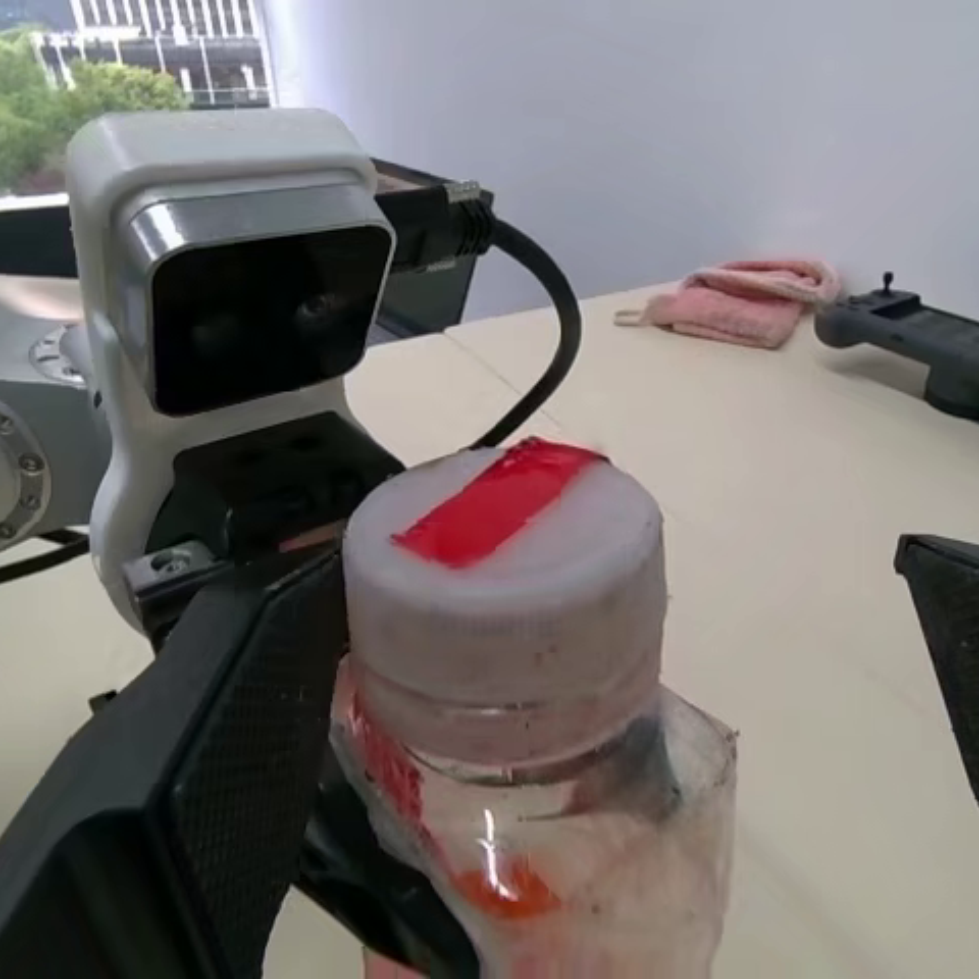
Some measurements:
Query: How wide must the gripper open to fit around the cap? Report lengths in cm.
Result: 3.7
